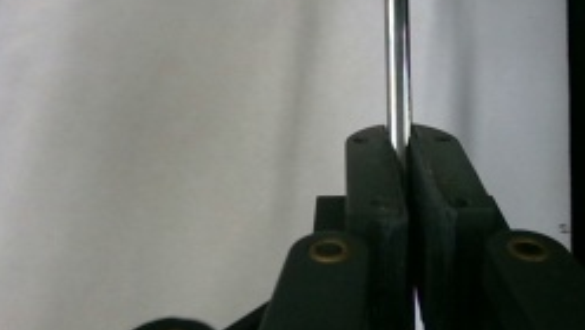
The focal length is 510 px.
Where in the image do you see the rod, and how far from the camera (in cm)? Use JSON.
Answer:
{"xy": [397, 27], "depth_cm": 9.2}

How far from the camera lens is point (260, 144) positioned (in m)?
0.172

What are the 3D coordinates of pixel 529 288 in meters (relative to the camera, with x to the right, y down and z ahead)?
(0.029, 0.015, 0.060)

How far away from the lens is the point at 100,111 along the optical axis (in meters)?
0.187

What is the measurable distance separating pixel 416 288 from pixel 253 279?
0.081 meters

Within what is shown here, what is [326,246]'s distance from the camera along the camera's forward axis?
0.074m

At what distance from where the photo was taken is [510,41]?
0.164 m

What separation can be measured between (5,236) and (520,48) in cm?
18.1

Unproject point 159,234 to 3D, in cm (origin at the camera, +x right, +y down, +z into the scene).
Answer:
(-4.2, 2.2, 17.1)

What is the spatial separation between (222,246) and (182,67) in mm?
65

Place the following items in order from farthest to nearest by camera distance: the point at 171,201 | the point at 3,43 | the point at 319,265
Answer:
the point at 3,43 → the point at 171,201 → the point at 319,265

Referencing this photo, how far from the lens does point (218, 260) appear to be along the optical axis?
0.542 feet

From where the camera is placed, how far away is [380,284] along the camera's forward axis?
79mm

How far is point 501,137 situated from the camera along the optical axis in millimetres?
156

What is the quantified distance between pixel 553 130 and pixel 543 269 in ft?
0.346

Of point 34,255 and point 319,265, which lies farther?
point 34,255

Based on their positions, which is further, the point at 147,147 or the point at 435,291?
the point at 147,147

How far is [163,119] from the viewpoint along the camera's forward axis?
7.15 inches
